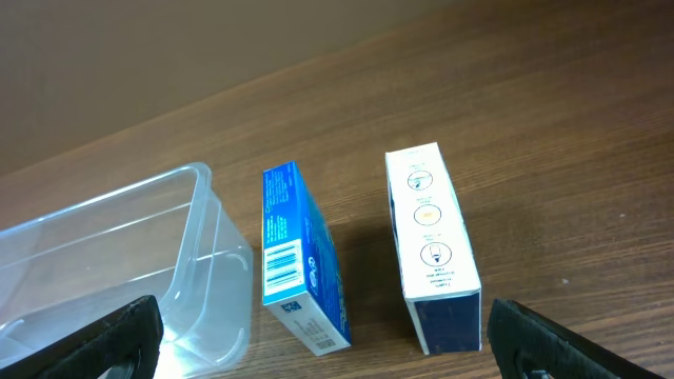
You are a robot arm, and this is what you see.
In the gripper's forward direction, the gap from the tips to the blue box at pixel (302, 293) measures 58 mm.
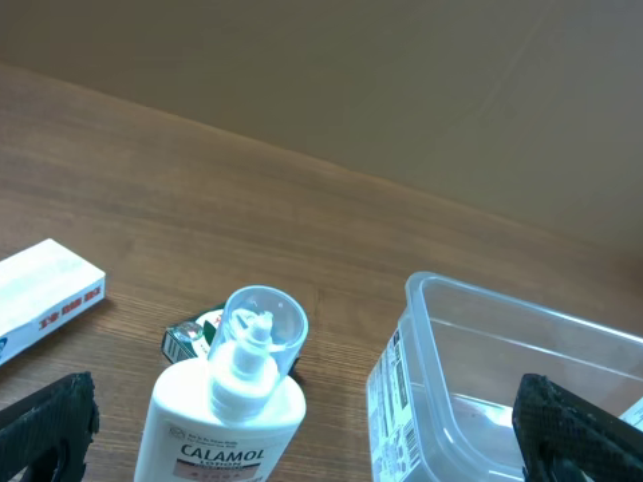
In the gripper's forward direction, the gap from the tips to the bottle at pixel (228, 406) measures 41 mm.
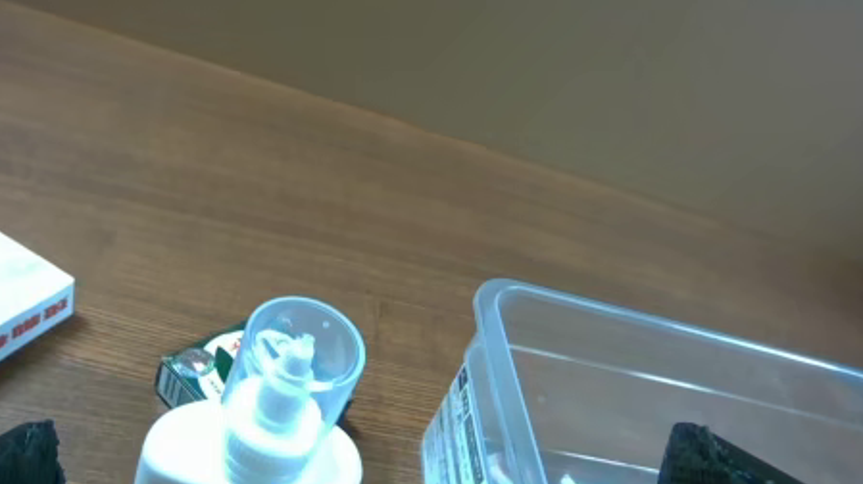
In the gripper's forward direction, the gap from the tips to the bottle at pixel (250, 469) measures 41 mm.
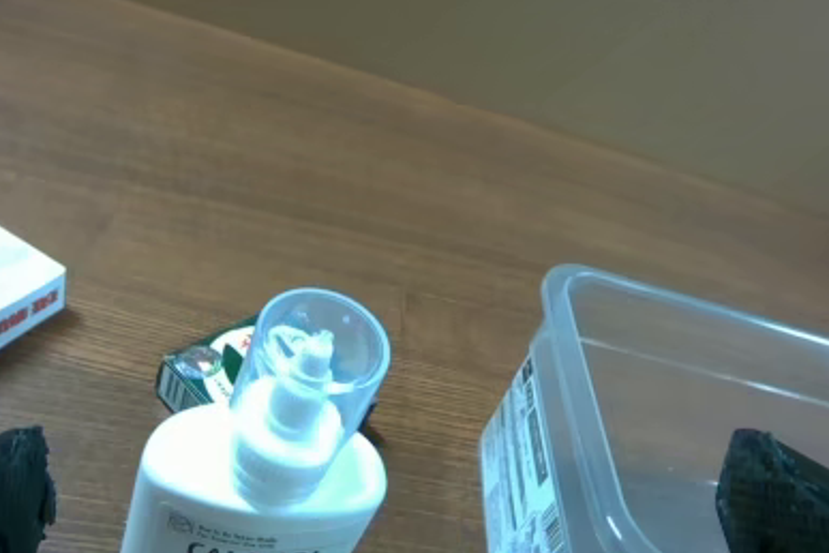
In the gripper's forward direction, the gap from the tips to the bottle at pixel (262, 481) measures 41 mm.
